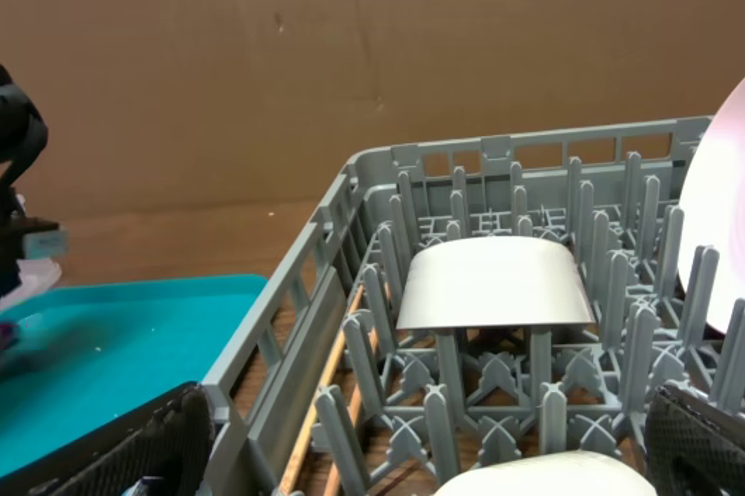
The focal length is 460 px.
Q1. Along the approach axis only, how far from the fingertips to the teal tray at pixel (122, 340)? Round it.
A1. About 27 centimetres

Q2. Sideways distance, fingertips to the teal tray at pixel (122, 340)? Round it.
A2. 28 centimetres to the left

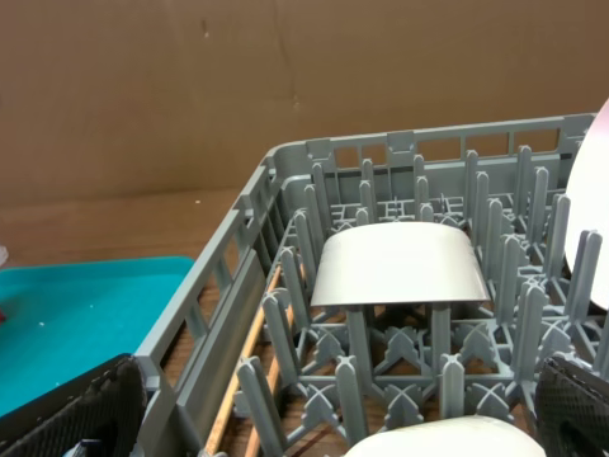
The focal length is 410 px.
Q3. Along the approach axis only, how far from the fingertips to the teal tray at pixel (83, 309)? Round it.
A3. About 28 centimetres

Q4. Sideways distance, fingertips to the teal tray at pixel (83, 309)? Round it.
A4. 27 centimetres to the left

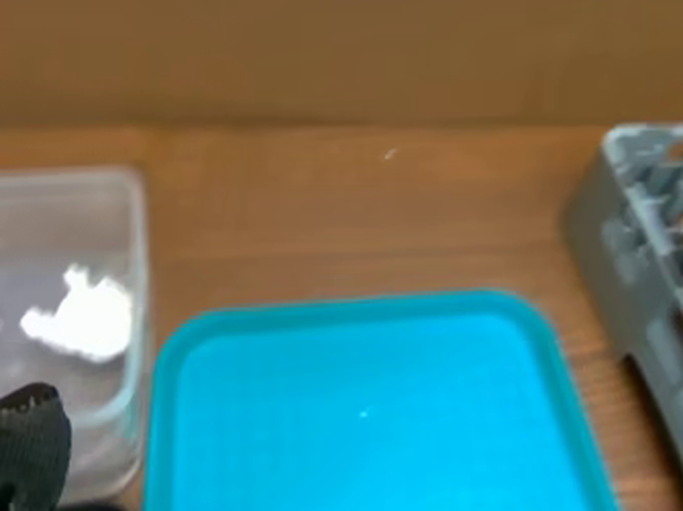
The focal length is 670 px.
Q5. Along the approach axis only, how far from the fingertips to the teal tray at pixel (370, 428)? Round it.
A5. About 28 centimetres

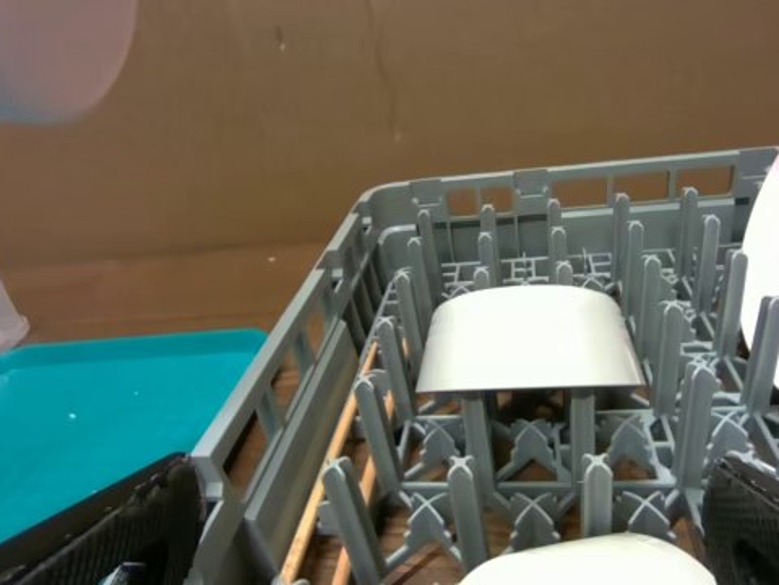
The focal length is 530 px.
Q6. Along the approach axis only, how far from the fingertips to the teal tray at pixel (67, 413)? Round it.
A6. About 26 centimetres

